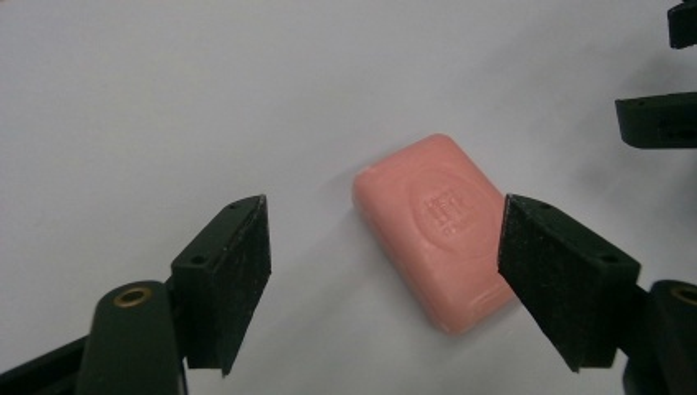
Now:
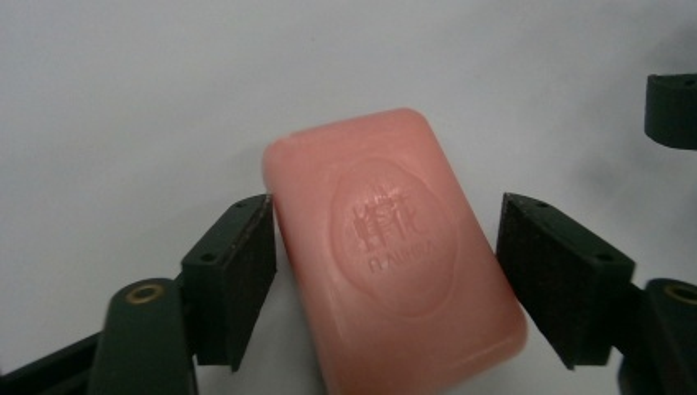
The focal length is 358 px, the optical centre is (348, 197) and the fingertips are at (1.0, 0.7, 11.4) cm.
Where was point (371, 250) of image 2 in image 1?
[443, 224]
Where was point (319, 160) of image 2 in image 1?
[396, 175]
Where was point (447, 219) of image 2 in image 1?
[484, 197]
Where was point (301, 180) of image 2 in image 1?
[387, 189]
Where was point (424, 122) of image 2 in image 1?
[452, 141]
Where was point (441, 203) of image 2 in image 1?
[477, 188]
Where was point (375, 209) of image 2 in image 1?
[438, 200]
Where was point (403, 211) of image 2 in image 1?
[455, 197]
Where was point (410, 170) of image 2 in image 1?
[452, 172]
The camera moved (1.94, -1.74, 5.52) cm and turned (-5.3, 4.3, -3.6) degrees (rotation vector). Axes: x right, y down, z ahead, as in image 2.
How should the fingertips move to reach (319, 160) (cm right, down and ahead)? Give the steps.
Match in image 1: (396, 175)
Lens distortion: small
Without the rotation = (396, 175) rotated by (5.3, -4.3, 3.6) degrees = (372, 144)
Parallax in x = 372 - 319 = 53 px
Pixels from centre = 372 - 348 = 24 px
Depth = (focal length * move right - pixels from centre * move ahead) / parallax = (358 * 1.94 - 24 * 5.52) / 53 = (694.52 - 132.48) / 53 = 562.04 / 53 = 10.6 cm
Right of the camera = (x - centre x) * depth / focal length = (319 - 348) * 10.6 / 358 = -0.9 cm
Down from the camera = (y - centre y) * depth / focal length = (160 - 197) * 10.6 / 358 = -1.1 cm
From the fingertips = (right, down, depth) - fingertips = (-0.9, -1.1, 10.6) - (1.0, 0.7, 11.4) = (-1.9, -1.8, -0.8) cm
Would closing now pinch that exact spot? no
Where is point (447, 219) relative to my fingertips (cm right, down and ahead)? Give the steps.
Match in image 1: (484, 197)
Lens distortion: small
Without the rotation = (484, 197) rotated by (5.3, -4.3, 3.6) degrees = (455, 172)
Parallax in y = 172 - 219 = -47 px
Pixels from centre = 172 - 197 = -25 px
Depth = (focal length * move down - pixels from centre * move ahead) / parallax = (358 * (-1.74) - (-25) * 5.52) / (-47) = (-622.92 - (-138)) / (-47) = -484.92 / (-47) = 10.3 cm
Right of the camera = (x - centre x) * depth / focal length = (447 - 348) * 10.3 / 358 = 2.8 cm
Down from the camera = (y - centre y) * depth / focal length = (219 - 197) * 10.3 / 358 = 0.6 cm
From the fingertips = (right, down, depth) - fingertips = (2.8, 0.6, 10.3) - (1.0, 0.7, 11.4) = (1.8, -0.1, -1.1) cm
Would closing now pinch that exact spot? yes
